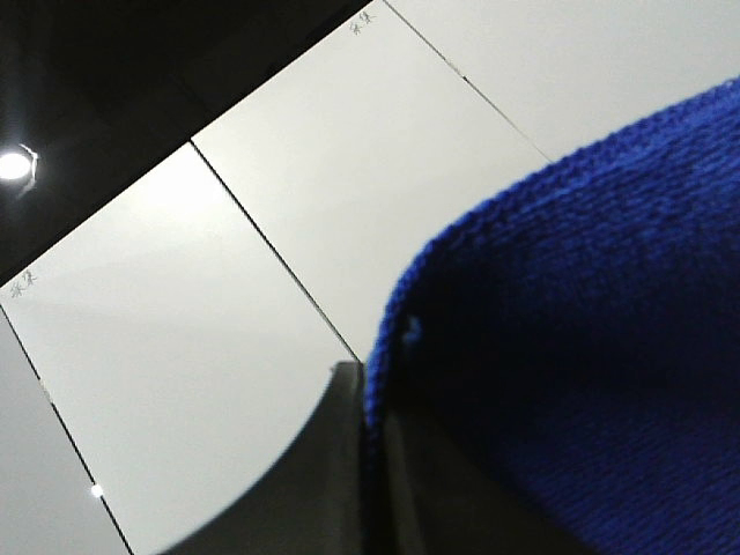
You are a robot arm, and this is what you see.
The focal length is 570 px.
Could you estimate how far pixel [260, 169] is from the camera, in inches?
I'd estimate 32.6 in.
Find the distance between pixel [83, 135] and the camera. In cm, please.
The camera is 238.9 cm from pixel [83, 135].
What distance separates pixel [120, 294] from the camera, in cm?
I'd say 82.4 cm.
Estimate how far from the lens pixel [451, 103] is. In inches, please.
It's about 31.4 in away.
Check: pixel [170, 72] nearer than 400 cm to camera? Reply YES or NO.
YES
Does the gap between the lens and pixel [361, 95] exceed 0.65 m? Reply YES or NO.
YES
